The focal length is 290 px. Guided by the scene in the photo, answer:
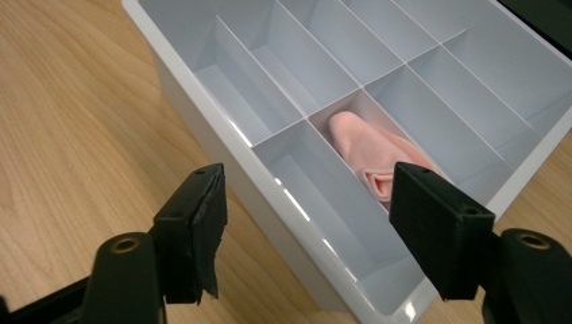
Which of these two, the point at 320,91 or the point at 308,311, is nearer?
the point at 308,311

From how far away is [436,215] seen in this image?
74 mm

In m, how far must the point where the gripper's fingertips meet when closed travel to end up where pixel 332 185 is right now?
0.106

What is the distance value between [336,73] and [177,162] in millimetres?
145

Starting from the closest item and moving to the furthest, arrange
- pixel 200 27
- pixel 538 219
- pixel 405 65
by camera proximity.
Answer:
pixel 200 27 → pixel 405 65 → pixel 538 219

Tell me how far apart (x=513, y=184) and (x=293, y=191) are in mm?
142

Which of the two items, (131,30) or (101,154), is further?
(131,30)

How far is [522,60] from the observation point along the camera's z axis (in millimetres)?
286

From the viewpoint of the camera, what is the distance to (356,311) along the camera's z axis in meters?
0.124

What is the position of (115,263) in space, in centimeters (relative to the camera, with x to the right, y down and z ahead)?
(-3.3, 2.0, 5.7)

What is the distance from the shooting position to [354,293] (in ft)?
0.417

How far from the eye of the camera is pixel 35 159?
198 millimetres

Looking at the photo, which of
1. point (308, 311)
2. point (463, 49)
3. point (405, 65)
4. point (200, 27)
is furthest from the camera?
point (463, 49)

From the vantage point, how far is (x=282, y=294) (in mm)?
196

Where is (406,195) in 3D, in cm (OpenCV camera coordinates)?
(3.7, 1.0, 8.8)

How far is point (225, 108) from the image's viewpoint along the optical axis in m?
0.250

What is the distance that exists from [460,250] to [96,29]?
0.317 metres

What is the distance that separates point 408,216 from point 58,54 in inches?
11.40

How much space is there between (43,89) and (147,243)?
23.5cm

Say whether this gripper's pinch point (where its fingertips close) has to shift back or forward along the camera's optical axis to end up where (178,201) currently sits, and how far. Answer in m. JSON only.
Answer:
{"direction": "back", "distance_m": 0.041}

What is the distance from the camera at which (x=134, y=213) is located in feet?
0.647

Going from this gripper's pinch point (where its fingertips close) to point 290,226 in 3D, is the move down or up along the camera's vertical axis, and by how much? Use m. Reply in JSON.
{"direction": "down", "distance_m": 0.023}

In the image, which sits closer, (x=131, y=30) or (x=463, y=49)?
(x=131, y=30)

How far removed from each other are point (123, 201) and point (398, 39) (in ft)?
0.982

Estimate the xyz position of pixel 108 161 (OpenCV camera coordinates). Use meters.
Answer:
(-0.127, 0.000, 0.209)

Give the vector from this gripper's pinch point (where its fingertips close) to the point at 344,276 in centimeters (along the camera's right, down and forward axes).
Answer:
(1.7, 4.4, 1.7)

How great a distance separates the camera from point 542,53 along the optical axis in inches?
10.79
